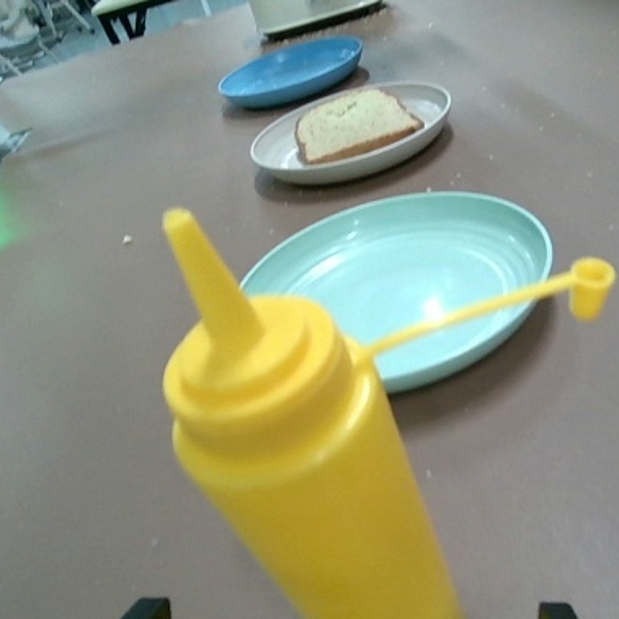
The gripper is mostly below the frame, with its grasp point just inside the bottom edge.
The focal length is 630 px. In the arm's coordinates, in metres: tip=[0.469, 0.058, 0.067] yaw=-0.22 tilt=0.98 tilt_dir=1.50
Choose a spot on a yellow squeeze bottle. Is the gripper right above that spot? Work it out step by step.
Yellow squeeze bottle: pixel (309, 482)
Going straight down, the gripper lands at: (360, 616)
Error right in the picture ≈ 0.005 m (measured parallel to the ground, though from here the point appears left of the landing spot)
Error up in the picture ≈ 0.000 m
Picture right, in the arm's axes = (cos(yaw), sin(yaw)) = (cos(-0.22), sin(-0.22)) = (0.976, -0.218)
Picture up, in the arm's axes = (-sin(yaw), cos(yaw)) = (0.218, 0.976)
Move = error right × picture right + error up × picture up = 0.005 × (0.976, -0.218) + 0.000 × (0.218, 0.976) = (0.005, -0.001) m
Target = tip + move = (0.469, 0.058) + (0.005, -0.001) = (0.474, 0.057) m
Distance to move = √(0.005² + (-0.001)²) = 0.005 m
Lined up (within 0.02 m)? 0.005 < 0.02, so yes
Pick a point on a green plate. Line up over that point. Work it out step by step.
Green plate: pixel (399, 278)
Going straight down, the gripper lands at: (360, 616)
Error right in the picture ≈ -0.001 m
Error up in the picture ≈ 0.272 m
Picture right, in the arm's axes = (cos(yaw), sin(yaw)) = (cos(-0.22), sin(-0.22)) = (0.976, -0.218)
Picture up, in the arm's axes = (-sin(yaw), cos(yaw)) = (0.218, 0.976)
Move = error right × picture right + error up × picture up = -0.001 × (0.976, -0.218) + 0.272 × (0.218, 0.976) = (0.058, 0.266) m
Target = tip + move = (0.469, 0.058) + (0.058, 0.266) = (0.527, 0.324) m
Distance to move = √(0.058² + 0.266²) = 0.272 m
Lined up to begin with (within 0.02 m)? 0.272 ≥ 0.02, so no
